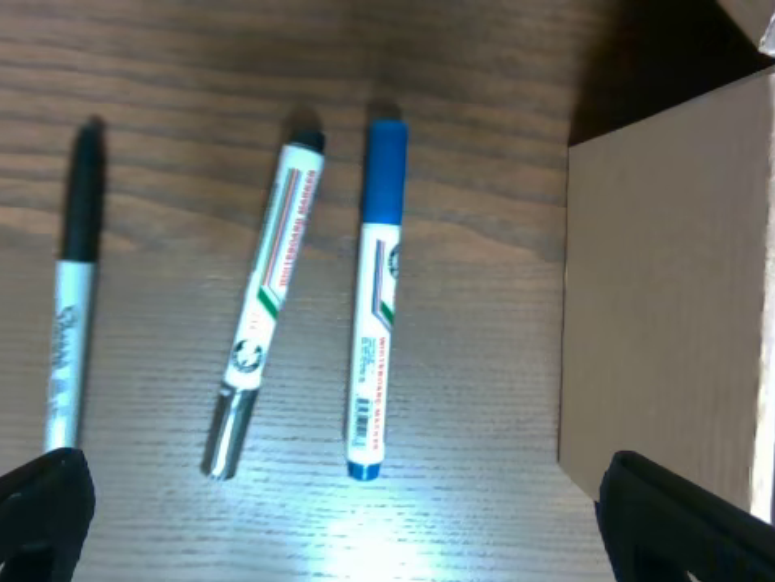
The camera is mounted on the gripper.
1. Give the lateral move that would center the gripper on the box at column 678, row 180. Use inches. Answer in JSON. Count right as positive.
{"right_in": 3.7}
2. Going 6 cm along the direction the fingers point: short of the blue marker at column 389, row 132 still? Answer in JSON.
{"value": true}
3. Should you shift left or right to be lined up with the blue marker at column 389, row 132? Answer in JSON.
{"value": "right"}
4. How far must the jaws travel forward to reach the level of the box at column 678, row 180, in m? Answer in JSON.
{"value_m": 0.071}
